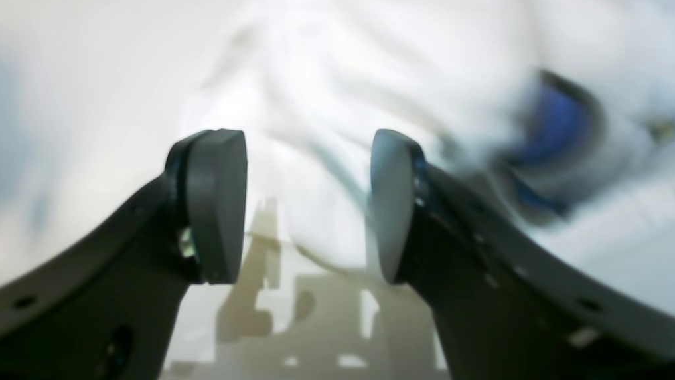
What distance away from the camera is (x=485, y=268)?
0.065 metres

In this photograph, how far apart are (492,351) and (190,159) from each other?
0.240 ft

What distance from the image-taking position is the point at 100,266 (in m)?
0.061

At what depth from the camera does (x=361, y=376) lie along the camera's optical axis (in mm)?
215

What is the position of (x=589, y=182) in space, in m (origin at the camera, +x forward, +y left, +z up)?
(0.207, -0.141, 0.005)

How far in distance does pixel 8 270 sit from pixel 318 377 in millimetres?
210

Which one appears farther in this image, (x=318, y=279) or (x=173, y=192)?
(x=318, y=279)

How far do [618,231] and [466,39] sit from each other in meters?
0.137

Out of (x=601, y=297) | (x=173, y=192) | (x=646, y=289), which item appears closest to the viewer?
(x=601, y=297)

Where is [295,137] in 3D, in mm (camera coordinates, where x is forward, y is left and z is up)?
(216, 26, 31)

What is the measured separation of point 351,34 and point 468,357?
0.638 feet

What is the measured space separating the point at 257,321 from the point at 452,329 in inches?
6.50

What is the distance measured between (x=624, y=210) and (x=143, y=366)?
0.787 ft

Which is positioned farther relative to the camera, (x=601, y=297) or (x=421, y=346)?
(x=421, y=346)

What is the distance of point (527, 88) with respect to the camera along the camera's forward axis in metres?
0.210

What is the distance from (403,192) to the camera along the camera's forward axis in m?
0.092

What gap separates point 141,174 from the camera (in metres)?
0.226

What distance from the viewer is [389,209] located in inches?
4.02

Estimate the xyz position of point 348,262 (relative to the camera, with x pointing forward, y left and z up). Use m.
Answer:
(0.216, -0.006, -0.042)

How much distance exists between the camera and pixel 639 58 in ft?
0.670

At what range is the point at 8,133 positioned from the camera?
23.1cm

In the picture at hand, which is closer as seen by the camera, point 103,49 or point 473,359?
point 473,359

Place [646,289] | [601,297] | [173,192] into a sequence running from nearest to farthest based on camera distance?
[601,297]
[173,192]
[646,289]
